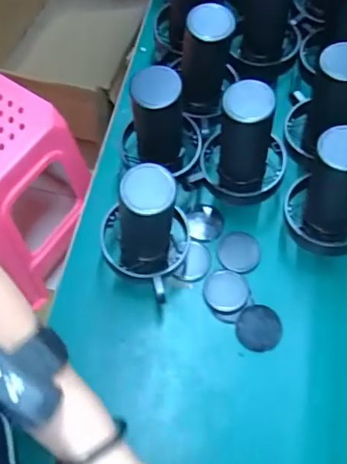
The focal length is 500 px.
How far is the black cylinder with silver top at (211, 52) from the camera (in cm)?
58.8
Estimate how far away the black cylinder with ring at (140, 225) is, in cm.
51.8
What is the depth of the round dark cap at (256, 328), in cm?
55.3
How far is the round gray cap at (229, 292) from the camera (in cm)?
57.4
